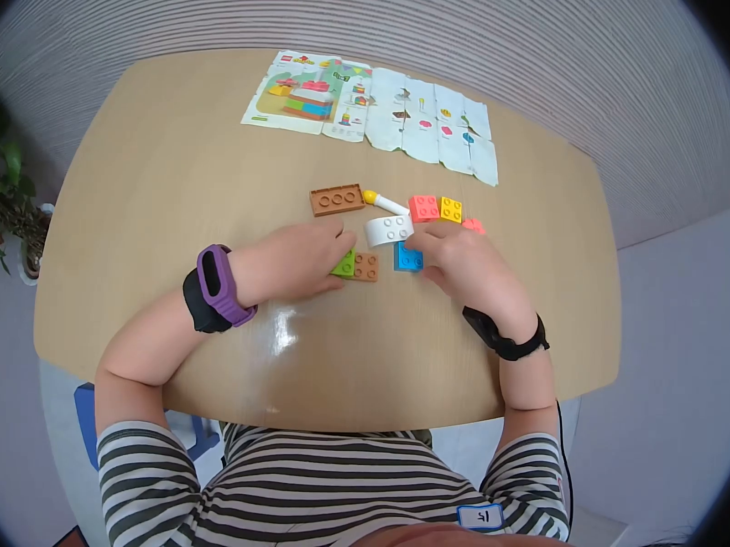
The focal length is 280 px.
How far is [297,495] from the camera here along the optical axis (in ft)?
0.551

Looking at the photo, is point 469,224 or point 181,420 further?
point 181,420

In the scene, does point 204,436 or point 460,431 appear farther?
point 460,431

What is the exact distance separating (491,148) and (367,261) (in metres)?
0.322

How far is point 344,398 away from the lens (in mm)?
304

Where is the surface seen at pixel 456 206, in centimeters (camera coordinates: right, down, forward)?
(12.4, -8.9, 35.9)

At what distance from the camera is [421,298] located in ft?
1.142

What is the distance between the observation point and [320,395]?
0.299 metres

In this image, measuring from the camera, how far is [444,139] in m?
0.405

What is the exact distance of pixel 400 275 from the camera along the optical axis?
0.348 m

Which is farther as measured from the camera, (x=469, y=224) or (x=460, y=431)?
(x=460, y=431)

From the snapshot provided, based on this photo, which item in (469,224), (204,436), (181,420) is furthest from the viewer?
(181,420)

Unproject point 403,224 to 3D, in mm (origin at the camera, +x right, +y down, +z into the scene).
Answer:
(46, -59, 334)

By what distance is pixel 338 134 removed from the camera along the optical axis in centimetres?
36.0

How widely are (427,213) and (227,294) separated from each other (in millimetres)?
257

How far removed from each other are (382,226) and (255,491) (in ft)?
1.000

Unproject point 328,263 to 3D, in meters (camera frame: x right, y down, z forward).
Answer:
(-0.033, -0.009, 0.255)

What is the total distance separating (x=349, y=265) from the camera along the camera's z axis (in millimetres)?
298

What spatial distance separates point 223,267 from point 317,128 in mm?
258

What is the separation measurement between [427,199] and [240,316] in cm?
26.7

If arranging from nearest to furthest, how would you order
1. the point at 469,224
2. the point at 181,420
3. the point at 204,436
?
the point at 469,224 → the point at 204,436 → the point at 181,420

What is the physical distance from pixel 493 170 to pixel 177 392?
561 mm

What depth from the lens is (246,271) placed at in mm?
213
